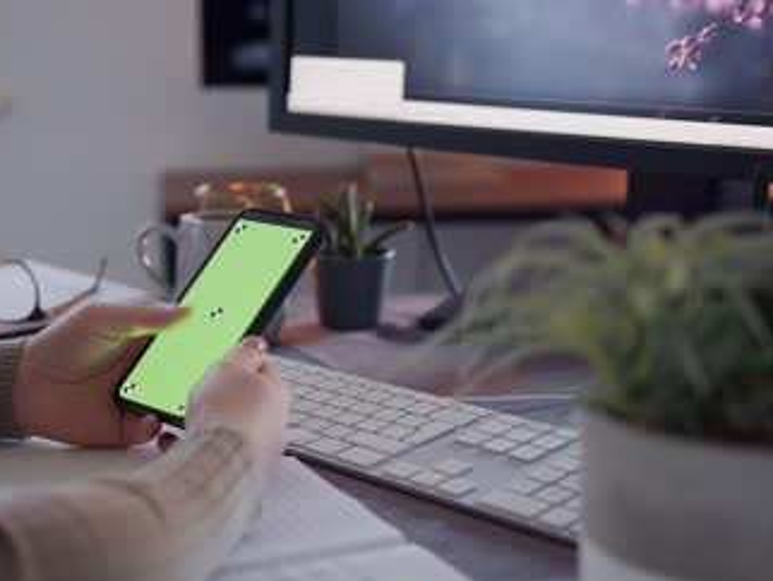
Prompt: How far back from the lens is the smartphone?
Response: 1.18 meters

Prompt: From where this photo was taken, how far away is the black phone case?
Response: 1.15 meters

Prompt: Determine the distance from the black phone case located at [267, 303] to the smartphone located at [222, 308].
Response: 0.04 meters

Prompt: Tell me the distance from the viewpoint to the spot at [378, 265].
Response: 1.44 meters

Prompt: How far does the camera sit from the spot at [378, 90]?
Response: 1.41 meters

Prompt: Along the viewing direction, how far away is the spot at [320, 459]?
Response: 1.11 meters

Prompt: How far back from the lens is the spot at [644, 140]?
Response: 1.24 meters

